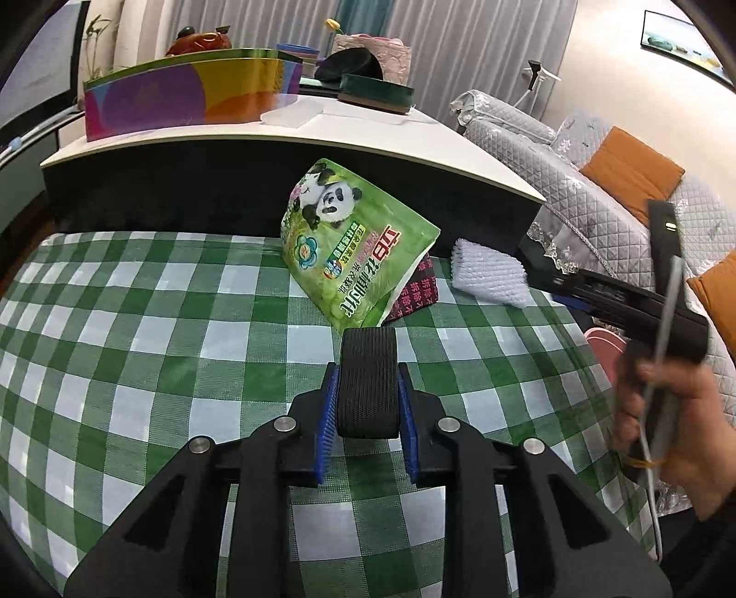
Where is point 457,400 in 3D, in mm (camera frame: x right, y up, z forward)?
(60, -68, 177)

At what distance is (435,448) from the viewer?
0.218 feet

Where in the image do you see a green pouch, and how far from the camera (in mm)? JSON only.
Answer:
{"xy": [354, 239], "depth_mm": 186}

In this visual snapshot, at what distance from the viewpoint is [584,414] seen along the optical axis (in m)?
0.185

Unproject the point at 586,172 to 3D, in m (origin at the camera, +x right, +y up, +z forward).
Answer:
(1.126, 0.658, 1.028)

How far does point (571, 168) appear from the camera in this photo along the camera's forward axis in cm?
96.8

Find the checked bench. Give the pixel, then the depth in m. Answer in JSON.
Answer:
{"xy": [138, 322], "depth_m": 0.156}

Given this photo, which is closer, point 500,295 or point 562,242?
point 500,295

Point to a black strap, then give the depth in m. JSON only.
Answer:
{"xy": [366, 381], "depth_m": 0.108}

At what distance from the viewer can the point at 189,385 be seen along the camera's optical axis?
140 millimetres

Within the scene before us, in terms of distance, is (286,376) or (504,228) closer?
(286,376)

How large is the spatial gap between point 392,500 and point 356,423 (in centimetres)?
6.9

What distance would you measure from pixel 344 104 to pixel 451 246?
1.059 feet

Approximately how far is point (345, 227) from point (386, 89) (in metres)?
0.397

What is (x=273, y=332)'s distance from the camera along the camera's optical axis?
18.4 cm

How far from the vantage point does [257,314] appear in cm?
19.1

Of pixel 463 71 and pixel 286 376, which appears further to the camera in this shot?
pixel 463 71

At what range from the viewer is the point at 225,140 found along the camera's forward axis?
0.586 ft

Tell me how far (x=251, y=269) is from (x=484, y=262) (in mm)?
213

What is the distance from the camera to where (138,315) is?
159 millimetres
